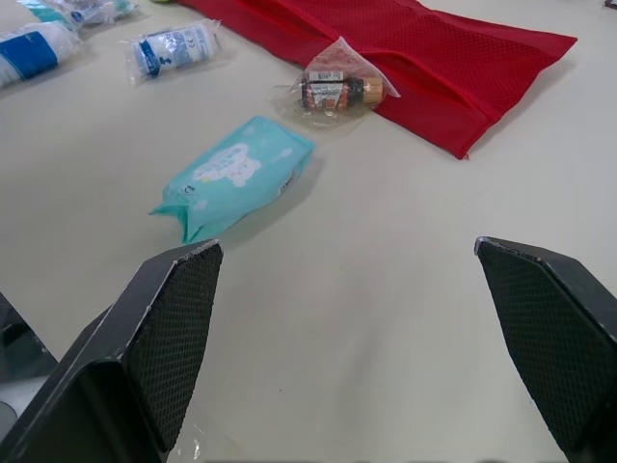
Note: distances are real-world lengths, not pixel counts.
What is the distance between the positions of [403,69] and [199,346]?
289 millimetres

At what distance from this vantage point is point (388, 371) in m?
0.165

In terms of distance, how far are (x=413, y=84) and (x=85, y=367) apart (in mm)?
302

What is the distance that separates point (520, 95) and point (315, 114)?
161mm

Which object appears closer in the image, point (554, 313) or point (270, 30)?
point (554, 313)

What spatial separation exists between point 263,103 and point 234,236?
133 mm

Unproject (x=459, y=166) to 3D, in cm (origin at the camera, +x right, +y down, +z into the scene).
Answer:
(10.0, -4.4, 25.1)

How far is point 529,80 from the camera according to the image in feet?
0.976

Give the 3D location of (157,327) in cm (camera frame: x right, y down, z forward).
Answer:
(-2.6, 1.7, 6.4)

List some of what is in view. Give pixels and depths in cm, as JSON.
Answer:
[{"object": "wipes pack", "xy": [233, 176], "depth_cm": 21.4}]

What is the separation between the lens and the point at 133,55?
0.305m

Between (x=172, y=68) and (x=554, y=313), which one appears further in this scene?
(x=172, y=68)

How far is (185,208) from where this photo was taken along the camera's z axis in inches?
8.02

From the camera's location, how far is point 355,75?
28.3cm

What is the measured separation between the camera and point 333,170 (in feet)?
0.823

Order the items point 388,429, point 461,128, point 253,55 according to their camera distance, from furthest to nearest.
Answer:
point 253,55 → point 461,128 → point 388,429

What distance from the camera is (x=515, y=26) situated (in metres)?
0.375

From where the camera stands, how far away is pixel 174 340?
6.9 centimetres
